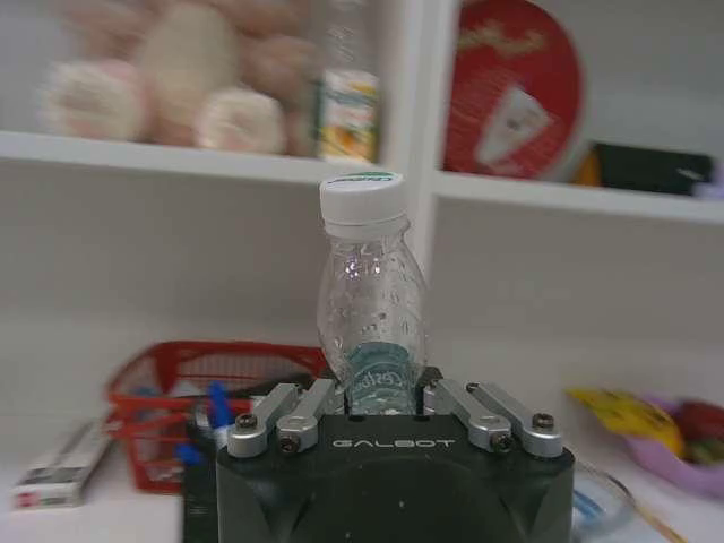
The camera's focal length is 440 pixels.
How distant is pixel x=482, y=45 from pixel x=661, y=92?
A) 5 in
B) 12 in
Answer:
B
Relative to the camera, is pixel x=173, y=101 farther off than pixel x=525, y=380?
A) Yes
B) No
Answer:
B
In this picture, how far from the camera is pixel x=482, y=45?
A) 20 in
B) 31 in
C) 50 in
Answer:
A
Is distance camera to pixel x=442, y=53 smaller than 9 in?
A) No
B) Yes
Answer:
A
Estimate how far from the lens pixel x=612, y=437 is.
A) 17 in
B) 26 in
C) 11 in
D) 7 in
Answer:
B
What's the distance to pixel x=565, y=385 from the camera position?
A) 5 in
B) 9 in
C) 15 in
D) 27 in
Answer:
D
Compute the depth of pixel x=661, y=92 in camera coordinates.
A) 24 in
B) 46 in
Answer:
A
